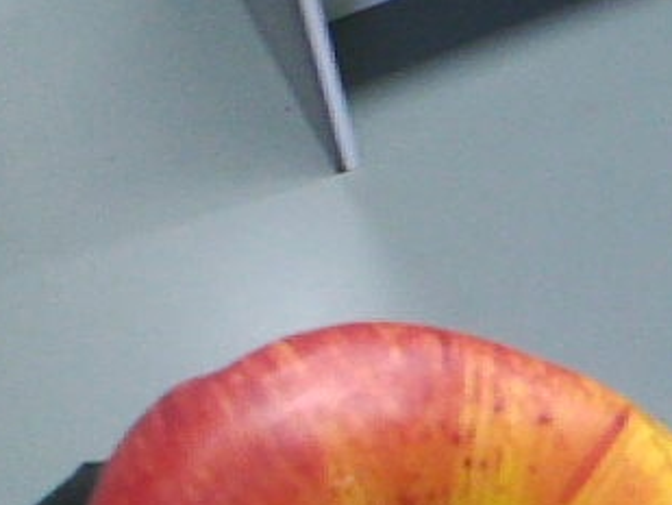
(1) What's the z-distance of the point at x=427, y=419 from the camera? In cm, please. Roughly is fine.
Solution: around 9 cm
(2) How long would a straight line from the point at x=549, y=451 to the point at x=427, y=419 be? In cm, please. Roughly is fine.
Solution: around 1 cm
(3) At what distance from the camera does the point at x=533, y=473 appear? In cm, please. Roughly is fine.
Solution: around 9 cm
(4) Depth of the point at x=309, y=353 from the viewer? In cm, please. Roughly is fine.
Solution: around 10 cm
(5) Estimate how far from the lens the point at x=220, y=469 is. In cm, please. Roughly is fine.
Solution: around 9 cm
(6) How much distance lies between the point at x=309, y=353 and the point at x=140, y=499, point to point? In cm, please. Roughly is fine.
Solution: around 2 cm
